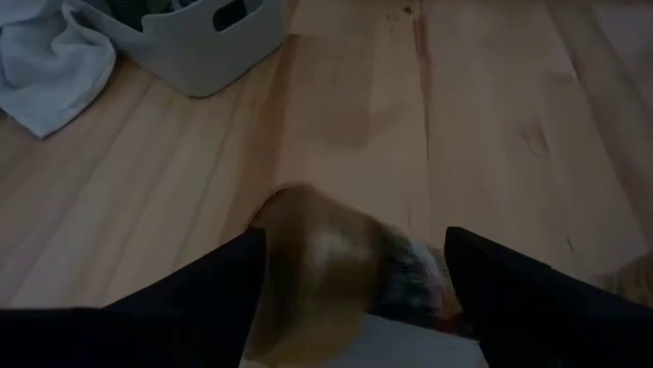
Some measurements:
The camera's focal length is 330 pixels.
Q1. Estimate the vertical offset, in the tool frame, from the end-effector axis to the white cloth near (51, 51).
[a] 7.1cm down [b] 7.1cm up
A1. b

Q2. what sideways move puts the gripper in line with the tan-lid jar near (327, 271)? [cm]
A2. 1.1cm left

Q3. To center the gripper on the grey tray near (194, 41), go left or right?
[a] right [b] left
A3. b

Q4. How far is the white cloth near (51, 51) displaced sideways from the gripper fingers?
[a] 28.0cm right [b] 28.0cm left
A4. b

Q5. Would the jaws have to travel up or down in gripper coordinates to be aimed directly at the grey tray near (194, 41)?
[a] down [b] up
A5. b

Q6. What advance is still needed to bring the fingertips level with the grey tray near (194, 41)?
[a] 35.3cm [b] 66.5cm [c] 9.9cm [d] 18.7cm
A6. d

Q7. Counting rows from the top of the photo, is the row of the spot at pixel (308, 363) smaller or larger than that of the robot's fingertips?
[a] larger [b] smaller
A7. a

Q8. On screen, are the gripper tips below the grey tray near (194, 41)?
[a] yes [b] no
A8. a

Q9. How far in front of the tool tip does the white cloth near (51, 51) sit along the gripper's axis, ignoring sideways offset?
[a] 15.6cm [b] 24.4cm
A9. b

